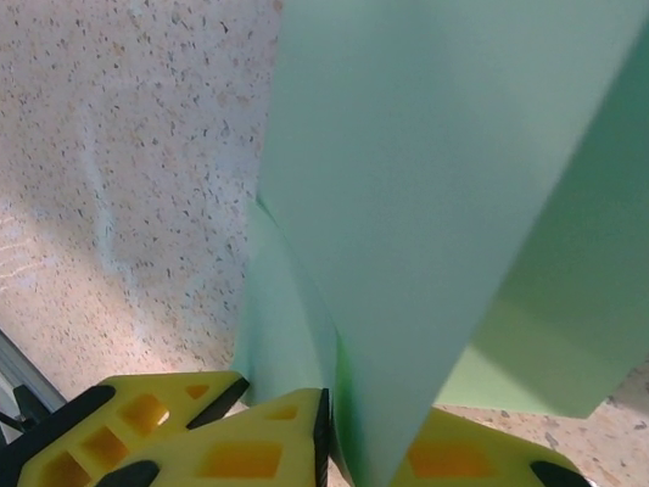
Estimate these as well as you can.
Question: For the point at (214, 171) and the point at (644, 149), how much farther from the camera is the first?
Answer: 3.0 inches.

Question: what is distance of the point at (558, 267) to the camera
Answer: 3.3 inches.

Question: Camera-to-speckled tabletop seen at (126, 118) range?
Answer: 6.8 inches.

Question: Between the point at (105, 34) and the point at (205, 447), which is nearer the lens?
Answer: The point at (205, 447).

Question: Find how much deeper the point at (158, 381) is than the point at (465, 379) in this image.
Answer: 1.3 inches.

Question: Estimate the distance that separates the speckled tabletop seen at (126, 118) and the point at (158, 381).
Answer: 3.7 inches.

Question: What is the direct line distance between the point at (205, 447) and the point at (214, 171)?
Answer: 3.8 inches.

